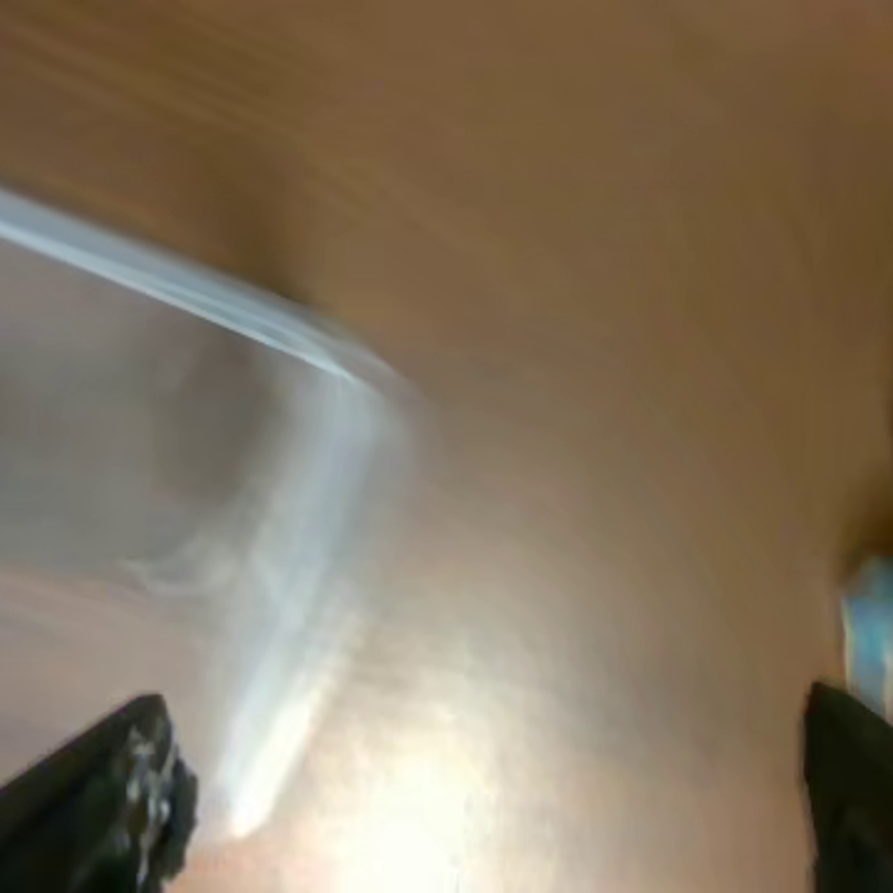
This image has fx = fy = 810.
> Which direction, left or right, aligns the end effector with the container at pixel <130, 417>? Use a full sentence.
To line up with the container at pixel <130, 417>, the gripper must shift left.
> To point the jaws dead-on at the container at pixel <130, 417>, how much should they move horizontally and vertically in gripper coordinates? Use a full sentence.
To center the container at pixel <130, 417> on the tool axis, the gripper moves 107 mm left and 30 mm down.
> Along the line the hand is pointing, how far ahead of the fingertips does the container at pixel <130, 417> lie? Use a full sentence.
Along the tool axis, the container at pixel <130, 417> sits beyond the tool tip by 168 mm.
